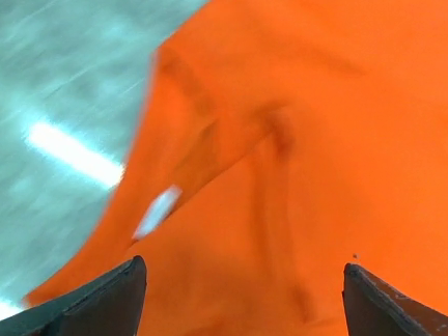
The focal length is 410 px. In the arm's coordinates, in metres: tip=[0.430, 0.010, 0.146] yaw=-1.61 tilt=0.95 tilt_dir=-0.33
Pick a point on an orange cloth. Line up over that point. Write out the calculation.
Orange cloth: pixel (322, 136)
Spot straight below the gripper: (181, 250)
Gap right in the picture ≈ 0.102 m
Gap up in the picture ≈ 0.084 m
Picture right, in the arm's axes = (cos(yaw), sin(yaw)) = (cos(-1.61), sin(-1.61)) = (-0.039, -0.999)
Picture up, in the arm's axes = (-sin(yaw), cos(yaw)) = (0.999, -0.039)
Move = gap right × picture right + gap up × picture up = 0.102 × (-0.039, -0.999) + 0.084 × (0.999, -0.039) = (0.080, -0.105) m
Goal = tip + move = (0.430, 0.010) + (0.080, -0.105) = (0.510, -0.095) m
Distance to move = √(0.080² + (-0.105)²) = 0.132 m
Lined up before the move (within 0.02 m)? 0.132 ≥ 0.02, so no
